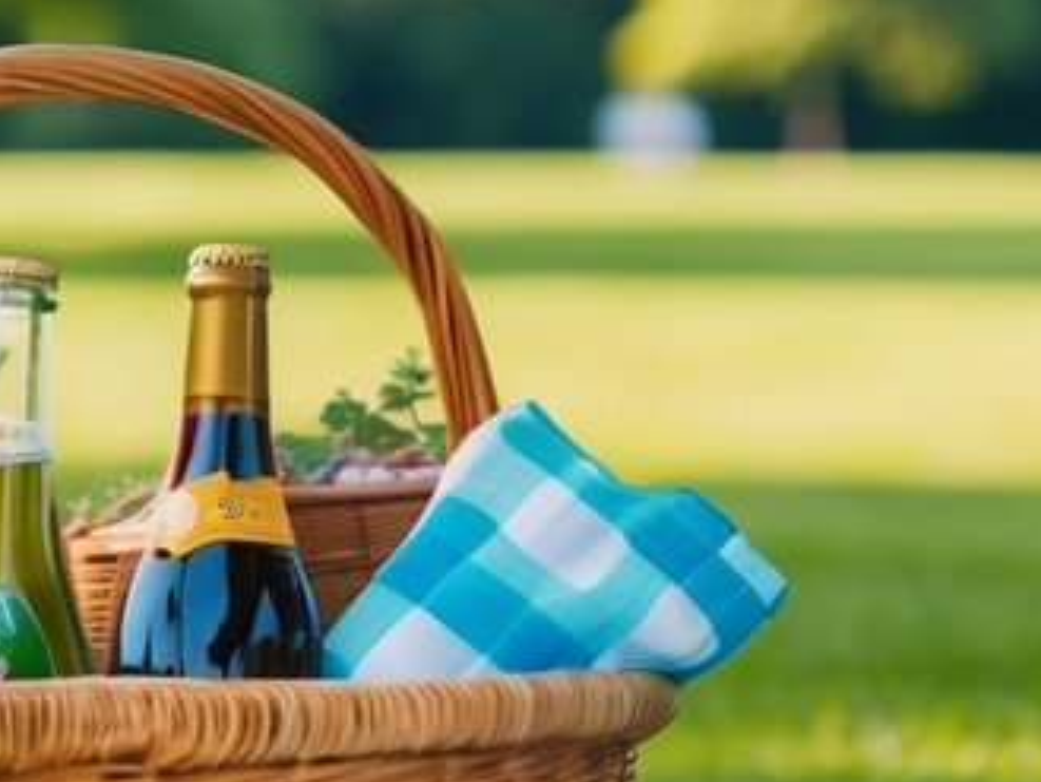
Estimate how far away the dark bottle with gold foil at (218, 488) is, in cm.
308.8
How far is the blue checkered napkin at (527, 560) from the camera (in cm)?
295.5
